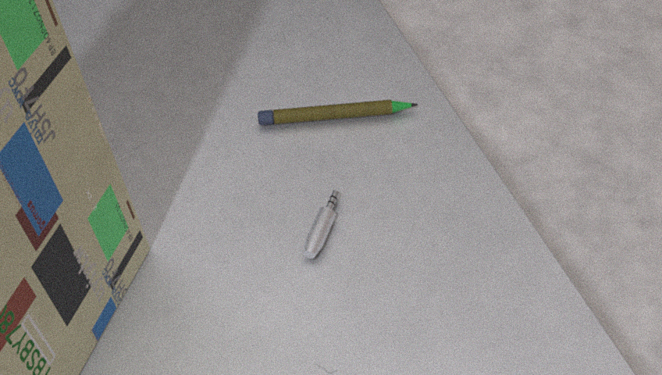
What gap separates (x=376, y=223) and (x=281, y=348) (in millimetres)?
79

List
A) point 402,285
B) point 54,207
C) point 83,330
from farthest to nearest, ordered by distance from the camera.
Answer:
1. point 402,285
2. point 83,330
3. point 54,207

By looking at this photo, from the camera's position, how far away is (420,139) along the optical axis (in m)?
0.405

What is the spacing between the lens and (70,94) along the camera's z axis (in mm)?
281

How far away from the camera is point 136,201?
0.388 meters

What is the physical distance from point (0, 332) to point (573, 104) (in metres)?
1.181

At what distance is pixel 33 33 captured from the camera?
255mm

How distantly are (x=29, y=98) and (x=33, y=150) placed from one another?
1.9 cm

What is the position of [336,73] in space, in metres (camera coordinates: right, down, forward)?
(0.003, -0.066, 0.444)

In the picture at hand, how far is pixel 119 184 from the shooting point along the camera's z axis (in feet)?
1.073

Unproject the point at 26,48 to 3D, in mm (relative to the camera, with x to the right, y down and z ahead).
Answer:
(-100, -46, 253)

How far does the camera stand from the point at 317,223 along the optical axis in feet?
1.182

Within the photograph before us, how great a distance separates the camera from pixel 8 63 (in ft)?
0.807

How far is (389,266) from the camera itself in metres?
0.352

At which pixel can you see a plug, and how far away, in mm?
[320,227], 359 mm

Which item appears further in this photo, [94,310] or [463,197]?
[463,197]

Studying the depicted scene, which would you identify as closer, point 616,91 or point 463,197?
point 463,197

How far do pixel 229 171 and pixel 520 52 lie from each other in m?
1.108
